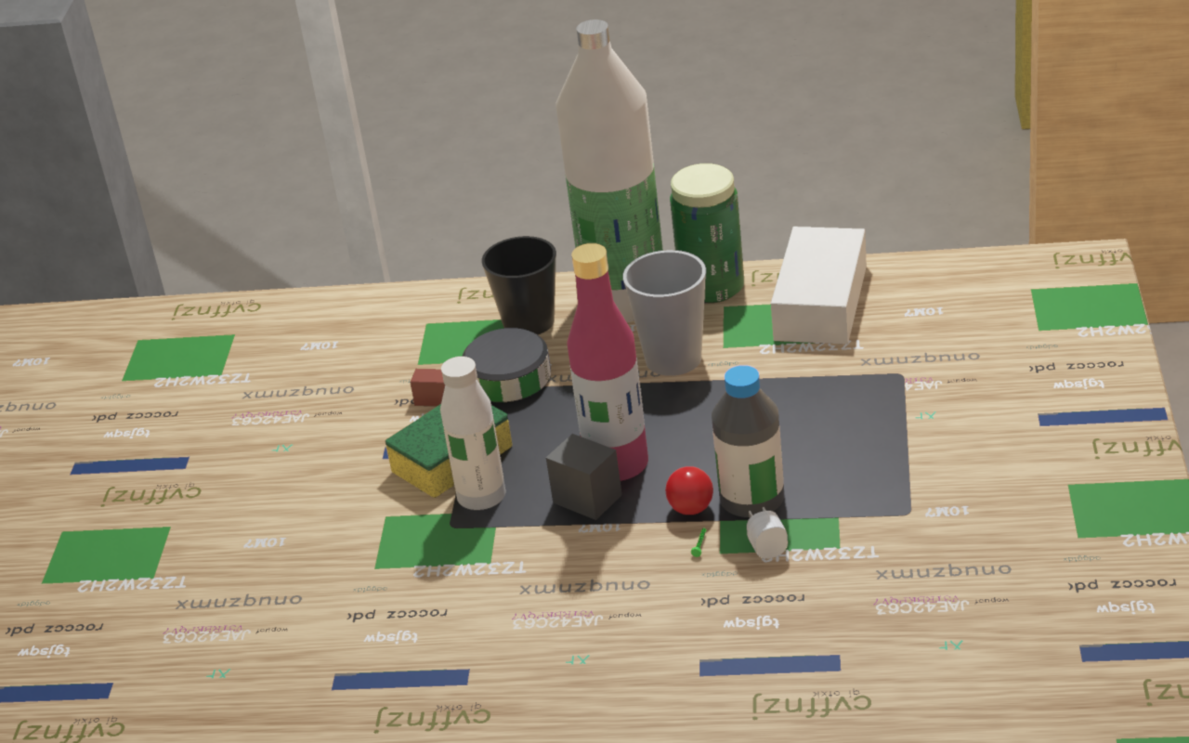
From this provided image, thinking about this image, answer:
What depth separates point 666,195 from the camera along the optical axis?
3926 millimetres

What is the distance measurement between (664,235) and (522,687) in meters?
2.135

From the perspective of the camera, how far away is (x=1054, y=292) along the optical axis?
2.119 meters

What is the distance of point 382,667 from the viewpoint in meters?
1.788

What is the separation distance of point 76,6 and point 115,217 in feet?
1.042

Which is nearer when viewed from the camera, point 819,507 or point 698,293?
point 819,507

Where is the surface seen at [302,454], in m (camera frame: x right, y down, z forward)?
(-0.280, 0.080, 2.038)

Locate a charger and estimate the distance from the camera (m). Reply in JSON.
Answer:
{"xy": [766, 534], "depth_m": 1.827}

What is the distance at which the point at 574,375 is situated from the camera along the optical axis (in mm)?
1901

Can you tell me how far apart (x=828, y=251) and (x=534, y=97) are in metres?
2.215

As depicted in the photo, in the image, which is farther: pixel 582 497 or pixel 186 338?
pixel 186 338

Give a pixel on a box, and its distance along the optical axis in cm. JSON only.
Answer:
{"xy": [819, 285], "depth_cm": 209.1}

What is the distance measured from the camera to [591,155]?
6.711 feet

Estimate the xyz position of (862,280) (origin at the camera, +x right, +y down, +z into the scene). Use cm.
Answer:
(27.3, -9.2, 216.6)

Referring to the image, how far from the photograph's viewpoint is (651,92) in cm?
424.8

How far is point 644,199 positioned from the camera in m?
2.088

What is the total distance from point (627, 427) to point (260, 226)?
220.0 centimetres

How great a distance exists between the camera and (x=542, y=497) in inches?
76.60

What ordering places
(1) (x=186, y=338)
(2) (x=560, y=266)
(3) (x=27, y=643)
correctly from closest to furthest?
1. (3) (x=27, y=643)
2. (1) (x=186, y=338)
3. (2) (x=560, y=266)
